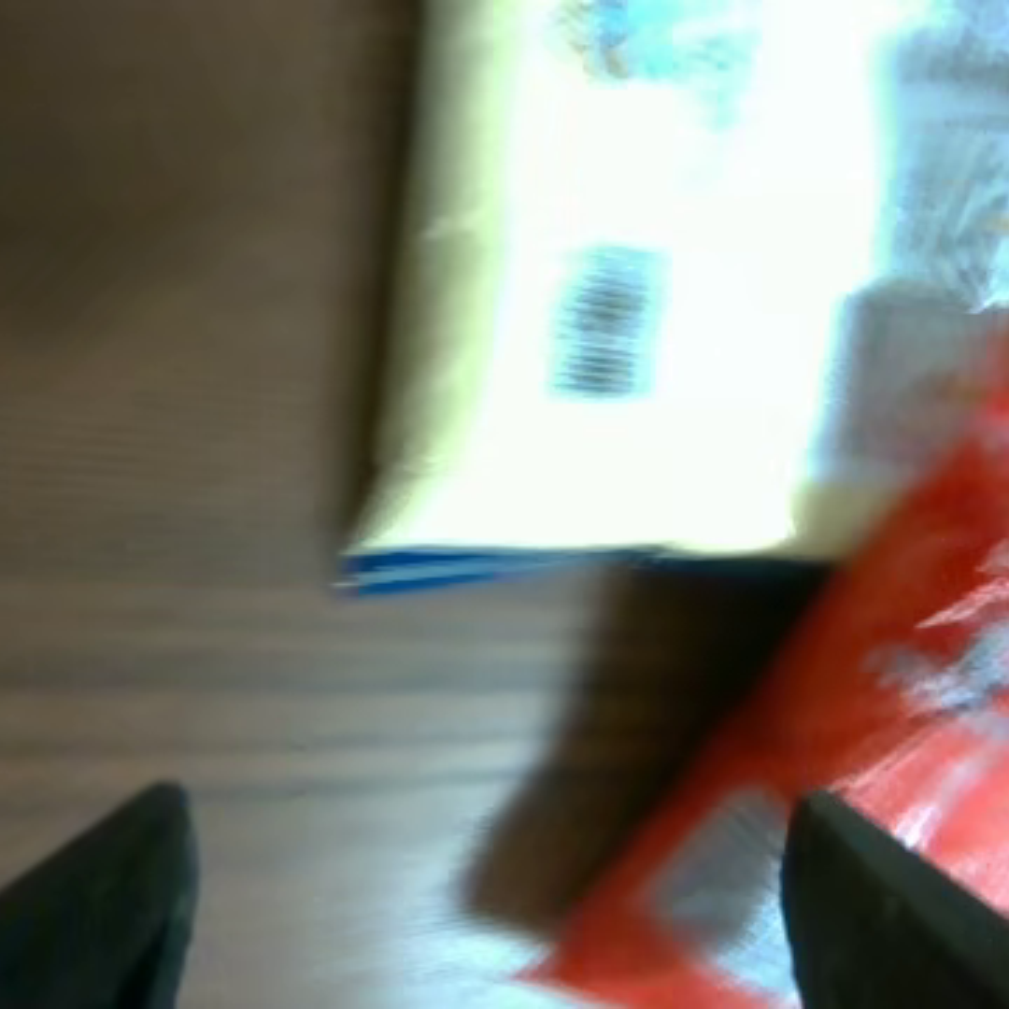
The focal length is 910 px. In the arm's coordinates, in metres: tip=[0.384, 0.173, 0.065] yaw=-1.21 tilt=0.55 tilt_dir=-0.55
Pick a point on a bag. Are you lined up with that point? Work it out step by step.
Bag: pixel (957, 704)
Going straight down, the gripper lands at: (301, 658)
Offset right in the picture: about 0.110 m
Offset up in the picture: about -0.009 m
Picture right, in the arm's axes = (cos(yaw), sin(yaw)) = (cos(-1.21), sin(-1.21)) = (0.353, -0.936)
Picture up, in the arm's axes = (-sin(yaw), cos(yaw)) = (0.936, 0.353)
Move = offset right * picture right + offset up * picture up = 0.110 * (0.353, -0.936) + (-0.009) * (0.936, 0.353) = (0.030, -0.106) m
Goal = tip + move = (0.384, 0.173) + (0.030, -0.106) = (0.414, 0.067) m
Length of the move = sqrt(0.030^2 + (-0.106)^2) = 0.110 m
Lined up (within 0.02 m)? 0.110 >= 0.02, so no
